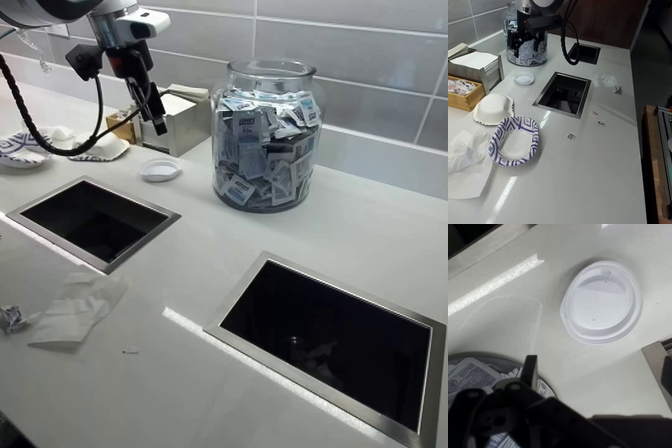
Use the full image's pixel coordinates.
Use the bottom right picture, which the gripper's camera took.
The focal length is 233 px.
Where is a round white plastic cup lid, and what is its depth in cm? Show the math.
Pixel: (601, 303)
Opposite edges: (561, 320), (638, 287)
Apparent span = sqrt((638 - 561)^2 + (320 - 287)^2) = 84 px
Physical span: about 9.3 cm
Depth = focal length * physical span / apparent span = 233 * 9.3 / 84 = 25.8 cm
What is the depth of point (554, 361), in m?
0.312
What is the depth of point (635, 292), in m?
0.256
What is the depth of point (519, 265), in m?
0.245
